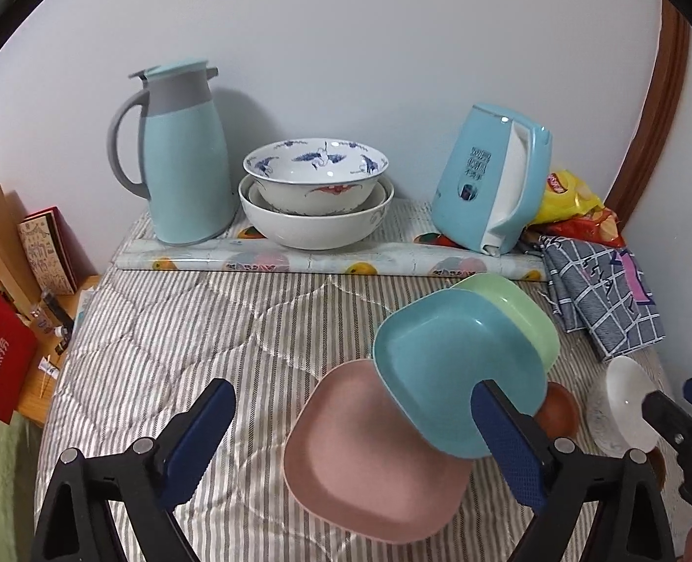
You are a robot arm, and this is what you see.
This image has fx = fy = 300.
Q: From the camera's point of view, is the thermos jug located at column 181, row 153 more than 50 cm away? Return a boolean.
A: False
Q: Need depth of pixel column 278, row 55 from the camera. Answer in centimetres. Digits only.
A: 32.9
Q: Please determine how far apart the pink plate located at column 372, row 462 and the thermos jug located at column 181, row 153 are. Answer in centimetres. Digits only.
A: 37.4
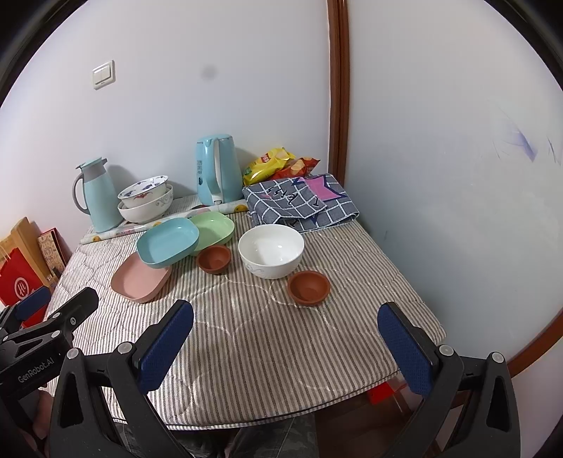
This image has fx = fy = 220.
Q: From the camera's point of view, is the white bowl located at column 271, row 251 more than 20 cm away? Return a boolean.
A: True
Q: Need depth of the green plate located at column 215, row 227 from the camera. Answer in centimetres. Digits only.
A: 53.6
Q: Please determine how far apart the green plate located at column 215, row 227 and the white bowl located at column 271, row 251 are. Answer in centimetres. Digits only.
A: 19.0
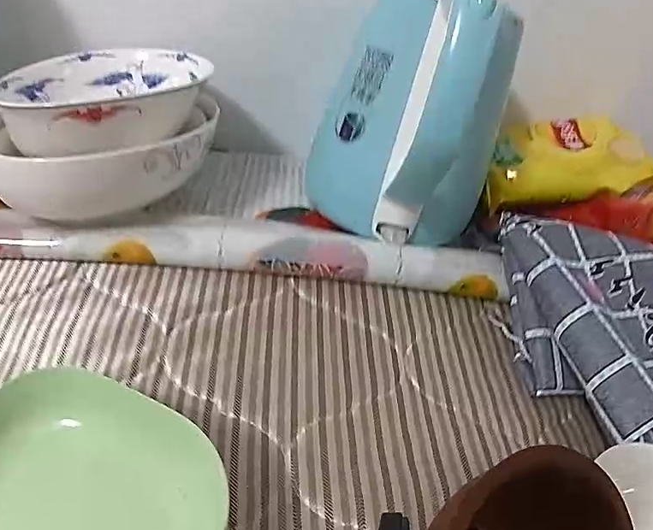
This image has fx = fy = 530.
Q: From the camera's point of view, is pixel column 626, row 161 more than 19 cm away? Return a boolean.
A: True
Q: Need depth of pixel column 114, row 433 from the camera. Answer in centimetres. Digits only.
A: 22.4
Q: Please determine how far apart pixel column 626, row 161 and pixel column 485, row 91 are. Answer in centimetres. Digits only.
A: 17.4
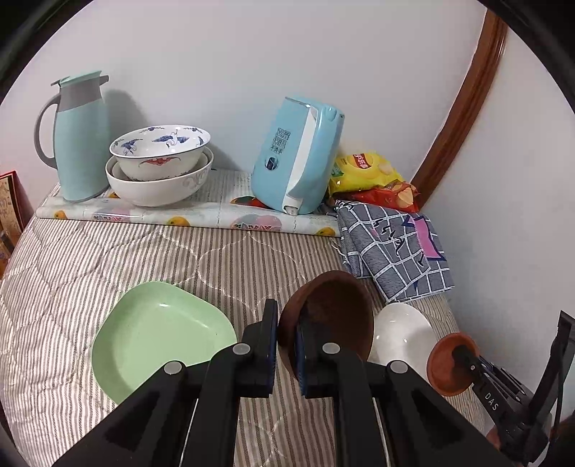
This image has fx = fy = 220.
Q: From the camera's point of view, is the blue kettle located at column 299, row 154 more than 20 cm away? Return a boolean.
A: True
Q: Need depth of the folded checked cloth located at column 395, row 251 from the camera. Answer in centimetres. Digits only.
A: 36.6
Q: Please determine how far apart the green plate located at column 158, row 334 and the white bowl located at column 399, row 334 are. Answer in centimetres. Digits only.
A: 30.7
